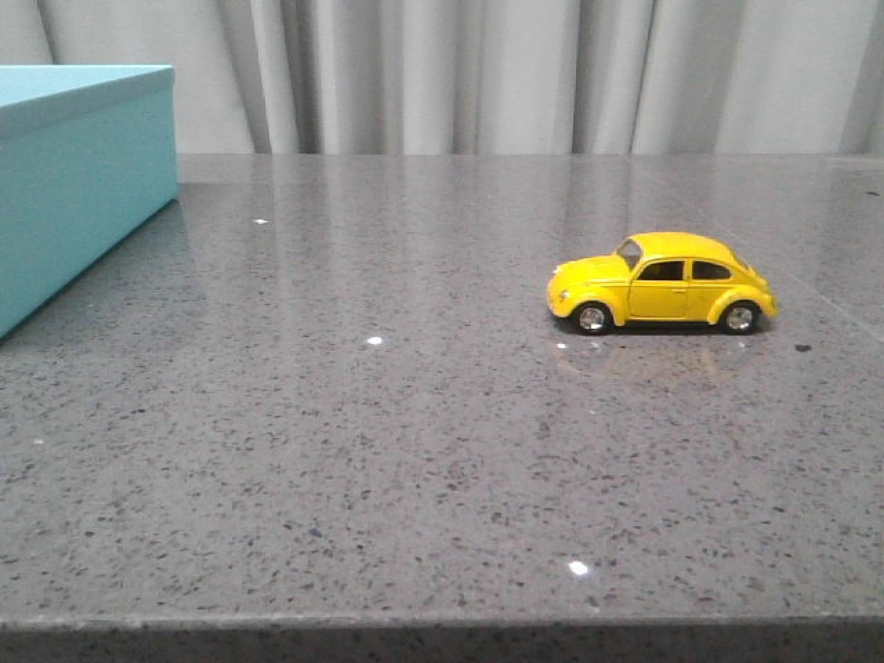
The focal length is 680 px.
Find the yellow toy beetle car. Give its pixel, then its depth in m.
(651, 276), 0.312 m
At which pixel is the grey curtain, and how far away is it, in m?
(253, 78), 0.791 m
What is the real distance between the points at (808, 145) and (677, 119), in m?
0.152
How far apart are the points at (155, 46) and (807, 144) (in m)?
0.714
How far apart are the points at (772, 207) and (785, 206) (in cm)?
1.3
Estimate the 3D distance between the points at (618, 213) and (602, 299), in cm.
49.4
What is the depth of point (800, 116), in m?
0.758
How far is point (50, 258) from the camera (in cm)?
36.0
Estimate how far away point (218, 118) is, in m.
0.734
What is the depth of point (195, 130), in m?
0.743
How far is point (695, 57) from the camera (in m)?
0.736
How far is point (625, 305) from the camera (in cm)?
31.5
